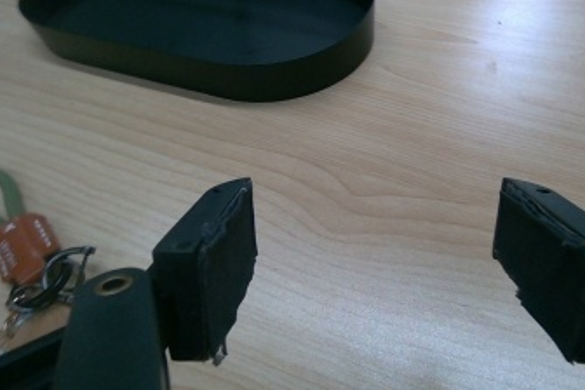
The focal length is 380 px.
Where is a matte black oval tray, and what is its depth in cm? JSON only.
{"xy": [251, 37], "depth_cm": 29.7}
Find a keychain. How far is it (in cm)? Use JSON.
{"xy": [37, 267], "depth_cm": 17.4}
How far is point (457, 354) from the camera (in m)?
0.15
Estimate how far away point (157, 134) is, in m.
0.24
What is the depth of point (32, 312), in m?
0.17
